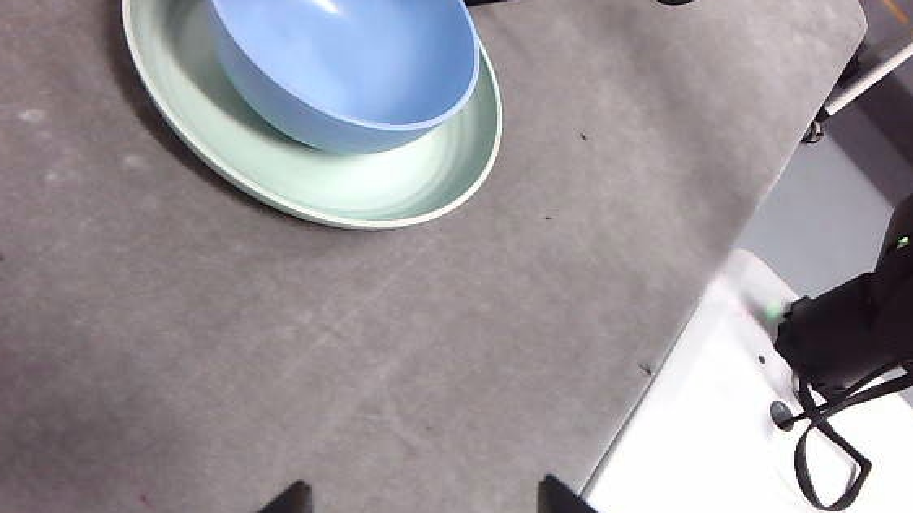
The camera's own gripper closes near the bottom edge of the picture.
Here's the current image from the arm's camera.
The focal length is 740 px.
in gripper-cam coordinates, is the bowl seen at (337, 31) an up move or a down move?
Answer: up
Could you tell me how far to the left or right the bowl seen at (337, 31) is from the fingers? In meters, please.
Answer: left 0.052
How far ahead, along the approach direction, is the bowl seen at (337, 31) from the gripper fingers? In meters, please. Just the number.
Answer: 0.337
